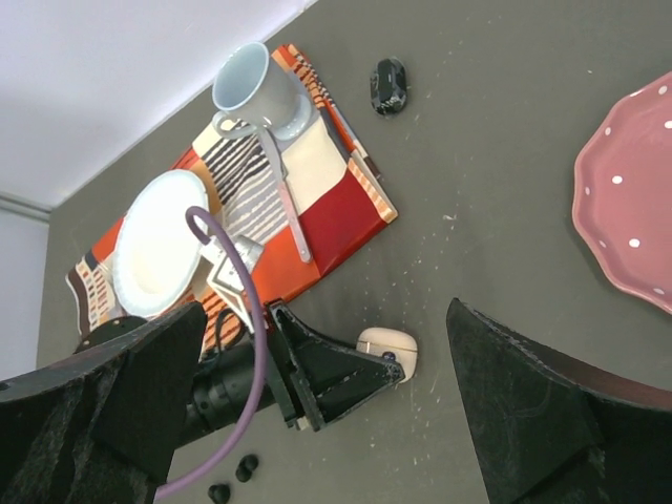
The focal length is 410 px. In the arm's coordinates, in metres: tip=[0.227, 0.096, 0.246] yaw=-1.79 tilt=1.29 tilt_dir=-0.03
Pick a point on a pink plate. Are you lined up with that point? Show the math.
Pink plate: at (622, 212)
Spot straight below the gripper: (485, 364)
Error right in the picture ≈ 0.115 m
Error up in the picture ≈ 0.104 m
Picture right, in the arm's axes = (cos(yaw), sin(yaw)) = (cos(-1.79), sin(-1.79)) = (-0.217, -0.976)
Picture up, in the arm's axes = (-sin(yaw), cos(yaw)) = (0.976, -0.217)
Move = error right × picture right + error up × picture up = 0.115 × (-0.217, -0.976) + 0.104 × (0.976, -0.217) = (0.077, -0.135) m
New position = tip + move = (0.227, 0.096) + (0.077, -0.135) = (0.304, -0.039) m
Length of the move = √(0.077² + (-0.135)²) = 0.155 m
Lined up (within 0.02 m)? 0.155 ≥ 0.02, so no
